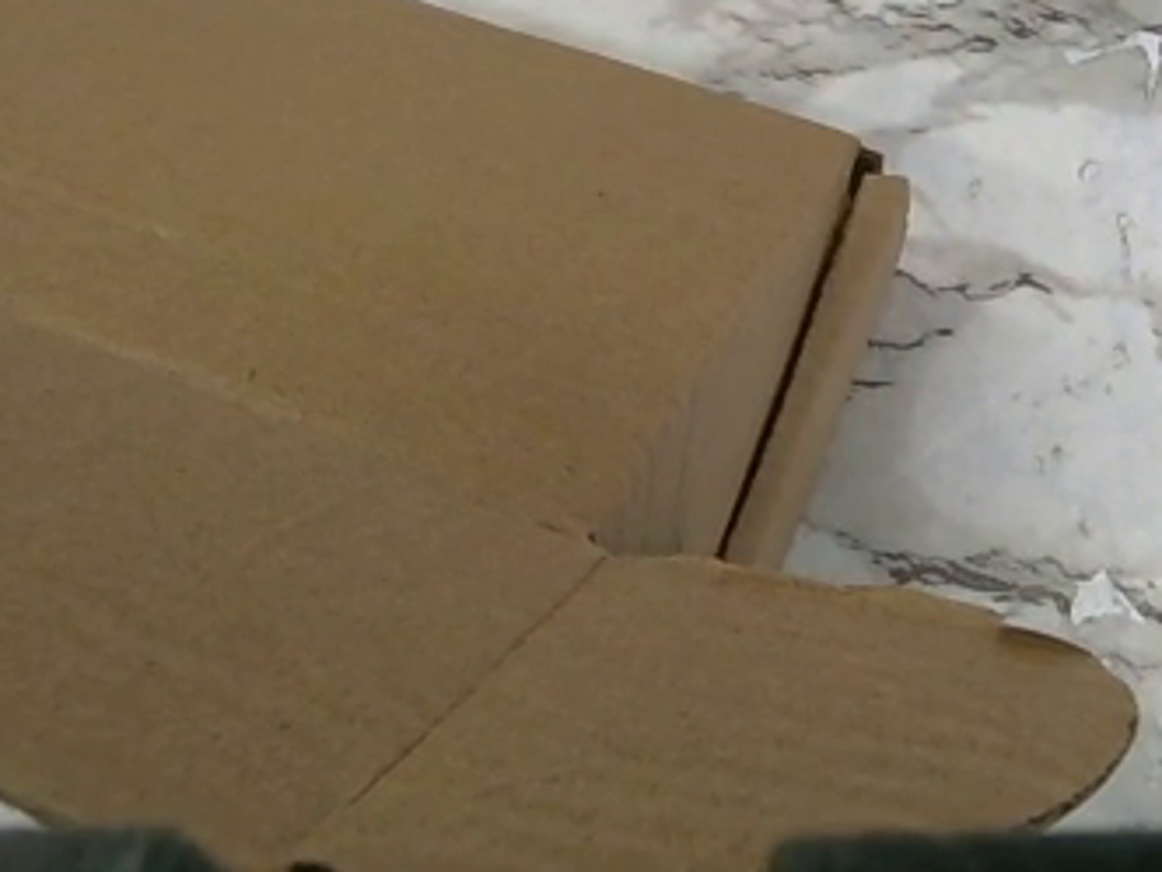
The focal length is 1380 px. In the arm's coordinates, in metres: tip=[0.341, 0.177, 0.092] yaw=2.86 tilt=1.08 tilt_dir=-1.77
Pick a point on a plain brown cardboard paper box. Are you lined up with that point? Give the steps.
Plain brown cardboard paper box: pixel (292, 548)
Going straight down, the gripper lands at: (643, 585)
Offset right in the image ≈ -0.015 m
Offset up in the image ≈ -0.001 m
Image right, in the arm's axes = (cos(yaw), sin(yaw)) = (cos(2.86), sin(2.86)) = (-0.961, 0.278)
Image up, in the arm's axes = (-sin(yaw), cos(yaw)) = (-0.278, -0.961)
Move = offset right · image right + offset up · image up = -0.015 · (-0.961, 0.278) + (-0.001) · (-0.278, -0.961) = (0.015, -0.003) m
Goal = tip + move = (0.341, 0.177) + (0.015, -0.003) = (0.356, 0.174) m
Distance to move = √(0.015² + (-0.003)²) = 0.015 m
Lined up (within 0.02 m)? 0.015 < 0.02, so yes
